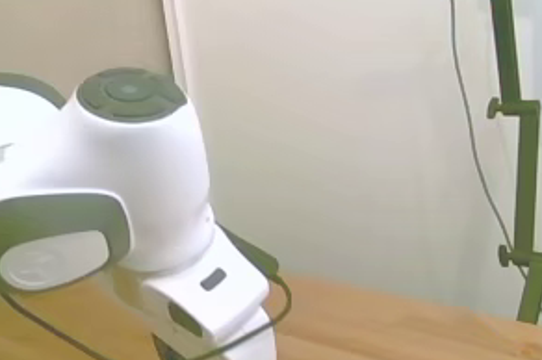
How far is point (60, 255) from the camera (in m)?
0.470
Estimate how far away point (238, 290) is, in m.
0.535
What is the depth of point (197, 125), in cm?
49.6
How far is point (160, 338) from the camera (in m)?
0.654
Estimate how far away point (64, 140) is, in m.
0.463
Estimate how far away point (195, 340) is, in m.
0.582
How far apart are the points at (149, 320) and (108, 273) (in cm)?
5.4
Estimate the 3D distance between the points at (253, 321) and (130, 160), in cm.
16.8
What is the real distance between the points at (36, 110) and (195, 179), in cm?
13.1
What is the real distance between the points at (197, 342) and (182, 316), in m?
0.055
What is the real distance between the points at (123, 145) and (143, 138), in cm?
1.4
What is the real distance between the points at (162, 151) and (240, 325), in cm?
15.7
